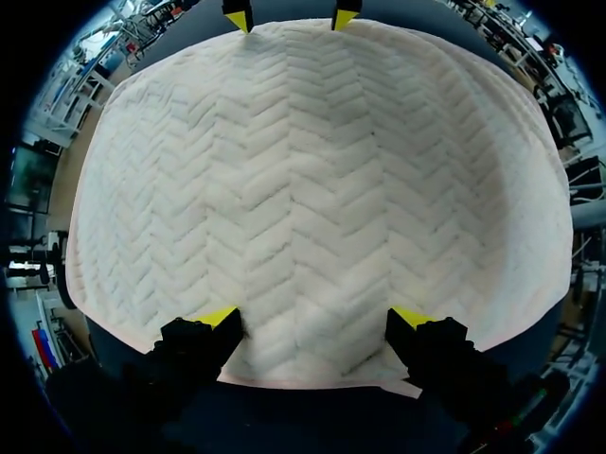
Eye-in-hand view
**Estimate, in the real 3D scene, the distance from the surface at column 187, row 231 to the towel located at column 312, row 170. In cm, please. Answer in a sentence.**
The towel located at column 312, row 170 lies at a distance from the surface at column 187, row 231 of about 8.4 cm.

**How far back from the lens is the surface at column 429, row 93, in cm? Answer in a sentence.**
The distance between the lens and the surface at column 429, row 93 is 11.1 cm.

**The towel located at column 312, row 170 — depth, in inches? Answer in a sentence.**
The towel located at column 312, row 170 is at a depth of 4.3 in.

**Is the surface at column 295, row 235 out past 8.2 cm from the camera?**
yes

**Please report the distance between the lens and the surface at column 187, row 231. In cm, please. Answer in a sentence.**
The surface at column 187, row 231 appears at a camera distance of 10.8 cm.

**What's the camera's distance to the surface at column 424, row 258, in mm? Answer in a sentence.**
Along the camera's viewing axis, the surface at column 424, row 258 is 104 mm out.

